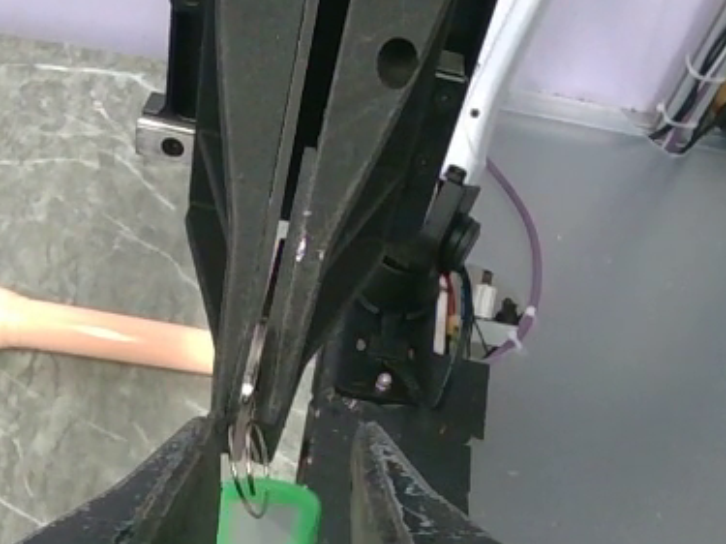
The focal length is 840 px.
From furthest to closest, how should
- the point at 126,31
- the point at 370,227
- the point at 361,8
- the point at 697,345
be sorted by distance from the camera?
the point at 126,31 > the point at 697,345 > the point at 370,227 > the point at 361,8

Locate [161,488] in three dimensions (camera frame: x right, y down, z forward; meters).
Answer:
(-0.026, 0.028, 0.104)

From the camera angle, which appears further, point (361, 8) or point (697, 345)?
point (697, 345)

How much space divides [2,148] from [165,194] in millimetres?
151

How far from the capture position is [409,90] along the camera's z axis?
16.8cm

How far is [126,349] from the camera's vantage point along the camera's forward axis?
580 millimetres

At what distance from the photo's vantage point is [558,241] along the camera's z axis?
2.409ft

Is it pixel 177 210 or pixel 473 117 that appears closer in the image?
pixel 473 117

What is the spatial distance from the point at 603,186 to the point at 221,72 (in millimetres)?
672

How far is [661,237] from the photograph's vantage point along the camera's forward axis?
75.7cm

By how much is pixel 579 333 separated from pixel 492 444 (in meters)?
0.13

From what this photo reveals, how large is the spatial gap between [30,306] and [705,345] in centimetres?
52.2

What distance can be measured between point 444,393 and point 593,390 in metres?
0.12

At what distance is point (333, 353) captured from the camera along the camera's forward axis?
620 mm

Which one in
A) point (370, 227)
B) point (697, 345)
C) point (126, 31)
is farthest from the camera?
point (126, 31)

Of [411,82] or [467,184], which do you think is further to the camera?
[467,184]

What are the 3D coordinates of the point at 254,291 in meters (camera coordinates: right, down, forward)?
(-0.021, 0.004, 0.160)

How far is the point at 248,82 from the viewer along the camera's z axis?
163 mm

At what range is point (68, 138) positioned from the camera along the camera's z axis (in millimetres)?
735

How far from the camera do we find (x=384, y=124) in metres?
0.17

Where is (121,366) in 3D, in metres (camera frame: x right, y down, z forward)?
(-0.176, 0.069, 0.596)

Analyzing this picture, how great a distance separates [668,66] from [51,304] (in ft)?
1.99

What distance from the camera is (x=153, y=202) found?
70.1cm
